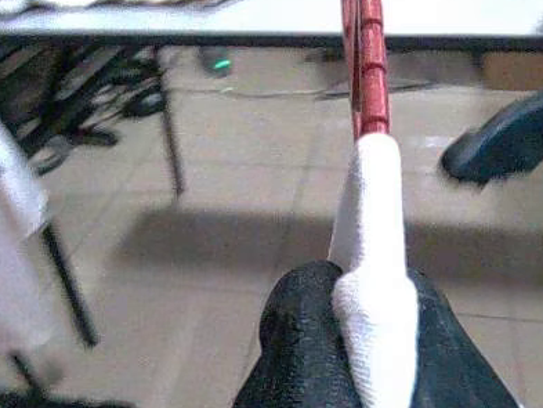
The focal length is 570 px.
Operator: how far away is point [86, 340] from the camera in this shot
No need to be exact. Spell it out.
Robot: Forty-seven inches.
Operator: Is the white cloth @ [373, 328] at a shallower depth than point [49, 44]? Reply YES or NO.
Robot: YES.
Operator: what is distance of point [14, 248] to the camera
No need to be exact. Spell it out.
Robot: Thirty-three inches.
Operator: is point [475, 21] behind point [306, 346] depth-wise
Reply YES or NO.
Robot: YES.
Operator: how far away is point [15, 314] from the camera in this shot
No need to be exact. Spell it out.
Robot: Thirty-five inches.
